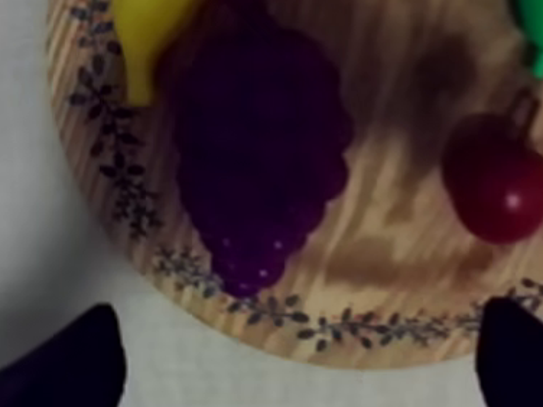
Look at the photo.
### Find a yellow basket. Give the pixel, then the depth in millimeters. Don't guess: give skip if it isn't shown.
skip

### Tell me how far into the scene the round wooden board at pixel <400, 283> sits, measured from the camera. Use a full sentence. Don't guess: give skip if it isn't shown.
In this image, the depth of the round wooden board at pixel <400, 283> is roughly 239 mm.

